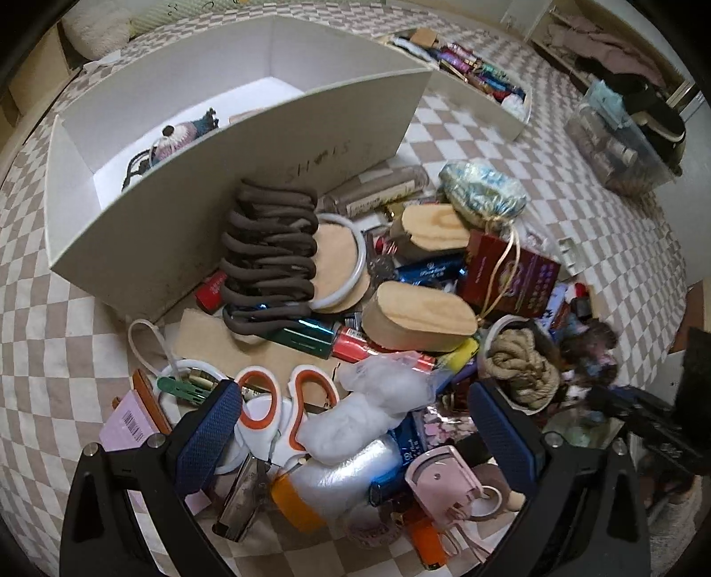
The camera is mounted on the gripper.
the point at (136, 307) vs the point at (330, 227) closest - the point at (136, 307)
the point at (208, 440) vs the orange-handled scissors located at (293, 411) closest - the point at (208, 440)
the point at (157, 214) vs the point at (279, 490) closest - the point at (157, 214)
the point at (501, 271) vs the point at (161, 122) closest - the point at (501, 271)
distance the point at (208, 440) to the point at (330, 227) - 16.3 centimeters
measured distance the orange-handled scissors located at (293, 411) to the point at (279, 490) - 5.2 centimeters
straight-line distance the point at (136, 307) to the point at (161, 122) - 27.6 centimeters
